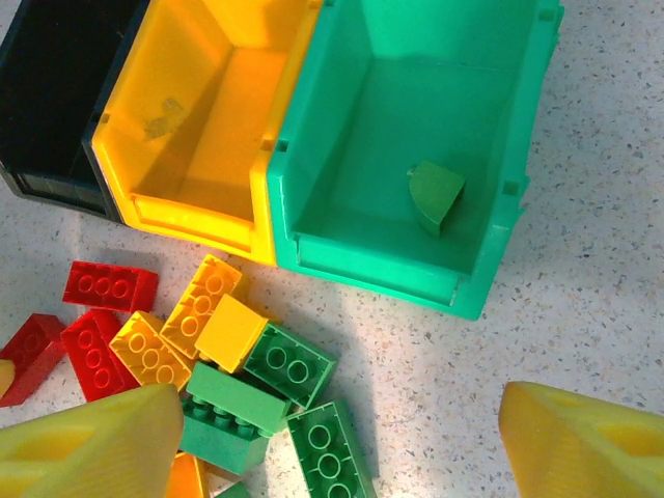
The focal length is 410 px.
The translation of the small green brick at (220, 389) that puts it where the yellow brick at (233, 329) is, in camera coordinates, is 7 mm right, 35 mm up and 6 mm forward.
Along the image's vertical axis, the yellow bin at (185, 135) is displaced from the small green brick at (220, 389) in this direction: up.
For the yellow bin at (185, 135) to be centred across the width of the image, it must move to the right.
